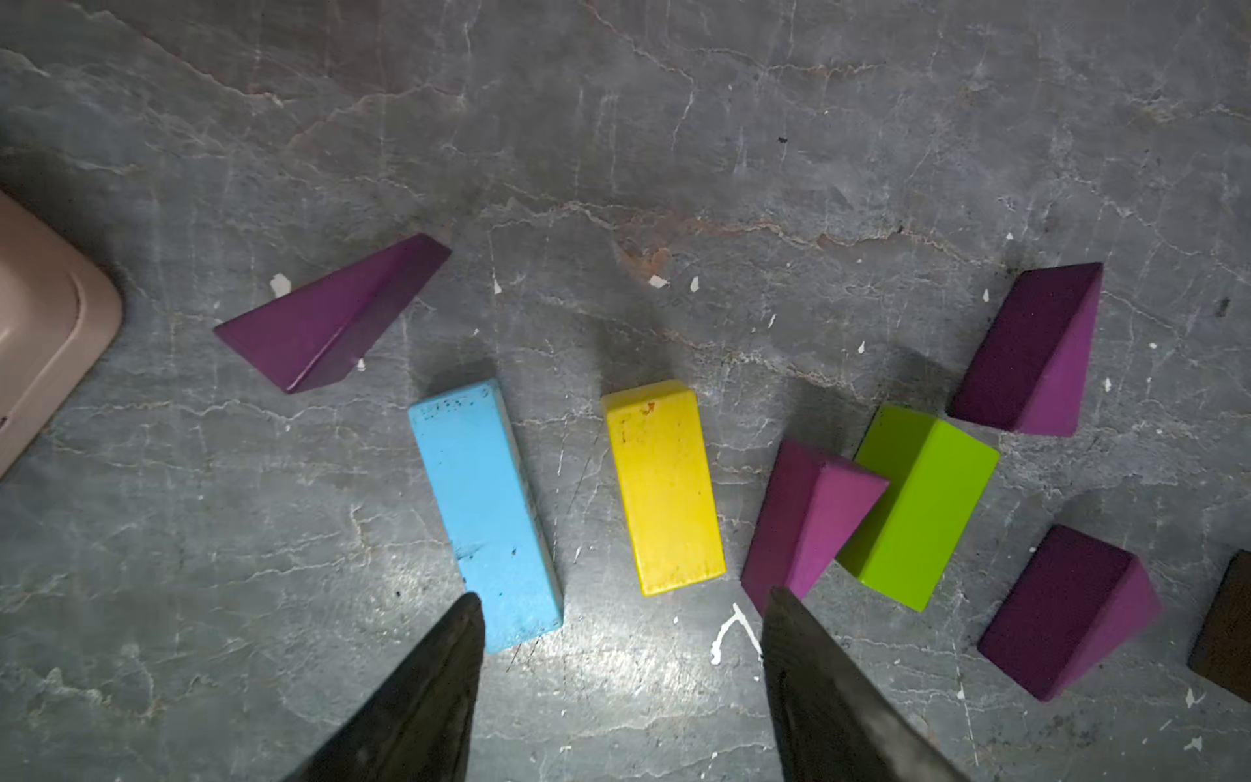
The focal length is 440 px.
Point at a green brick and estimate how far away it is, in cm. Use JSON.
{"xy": [920, 507], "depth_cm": 15.1}
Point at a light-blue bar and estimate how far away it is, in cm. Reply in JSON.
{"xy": [483, 507], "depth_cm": 14.7}
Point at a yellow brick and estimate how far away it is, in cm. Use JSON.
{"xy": [663, 487], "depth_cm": 13.9}
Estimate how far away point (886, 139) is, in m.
0.167
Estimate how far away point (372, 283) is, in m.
0.123
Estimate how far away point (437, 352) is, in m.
0.154
